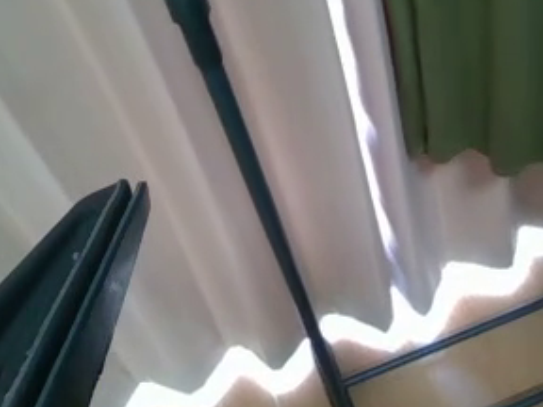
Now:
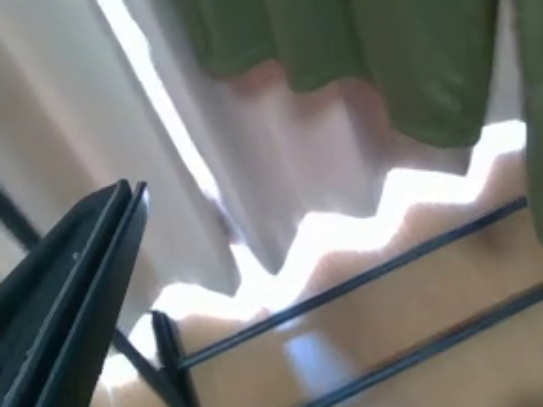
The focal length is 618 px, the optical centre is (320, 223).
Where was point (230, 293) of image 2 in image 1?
[384, 327]
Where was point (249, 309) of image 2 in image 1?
[397, 341]
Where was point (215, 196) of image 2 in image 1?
[389, 247]
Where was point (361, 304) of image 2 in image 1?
[498, 343]
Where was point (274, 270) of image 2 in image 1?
[424, 310]
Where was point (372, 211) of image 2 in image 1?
[509, 263]
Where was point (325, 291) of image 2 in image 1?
[464, 329]
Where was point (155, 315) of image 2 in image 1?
[316, 340]
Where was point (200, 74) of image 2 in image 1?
[406, 158]
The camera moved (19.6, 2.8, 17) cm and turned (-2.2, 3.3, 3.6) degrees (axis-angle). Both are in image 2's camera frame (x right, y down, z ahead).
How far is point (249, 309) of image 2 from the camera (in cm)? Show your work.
Match in image 1: (397, 341)
Lens distortion: small
With the camera's turn undone = (397, 341) rotated by (2.2, -3.3, -3.6) degrees = (367, 312)
Parallax in x = 367 - 249 = 118 px
Pixels from centre = 367 - 320 = 47 px
Depth = (focal length · move right - pixels from centre · move ahead) / parallax = (618 · 19.6 - 47 · 17) / 118 = (12112.8 - 799) / 118 = 11313.8 / 118 = 95.9 cm
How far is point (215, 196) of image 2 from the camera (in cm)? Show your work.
Match in image 1: (389, 247)
Lens distortion: small
With the camera's turn undone = (389, 247) rotated by (2.2, -3.3, -3.6) degrees = (354, 220)
Parallax in x = 354 - 215 = 139 px
Pixels from centre = 354 - 320 = 34 px
Depth = (focal length · move right - pixels from centre · move ahead) / parallax = (618 · 19.6 - 34 · 17) / 139 = (12112.8 - 578) / 139 = 11534.8 / 139 = 83.0 cm
